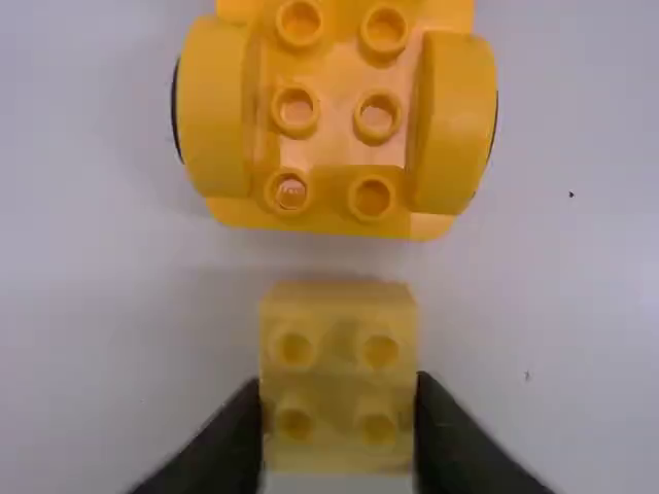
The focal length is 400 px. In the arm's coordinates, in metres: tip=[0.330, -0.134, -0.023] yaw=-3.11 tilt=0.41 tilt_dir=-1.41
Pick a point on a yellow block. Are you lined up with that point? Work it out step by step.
Yellow block: at (337, 340)
Going straight down, the gripper lands at: (340, 396)
Offset right in the image ≈ 0.000 m
Offset up in the image ≈ 0.017 m
Image right, in the arm's axes = (cos(yaw), sin(yaw)) = (cos(-3.11), sin(-3.11)) = (-1.000, -0.032)
Image up, in the arm's axes = (-sin(yaw), cos(yaw)) = (0.032, -1.000)
Move = offset right × image right + offset up × image up = 0.000 × (-1.000, -0.032) + 0.017 × (0.032, -1.000) = (0.001, -0.017) m
Goal = tip + move = (0.330, -0.134) + (0.001, -0.017) = (0.331, -0.151) m
Distance to move = √(0.001² + (-0.017)²) = 0.017 m
Lined up (within 0.02 m)? 0.017 < 0.02, so yes
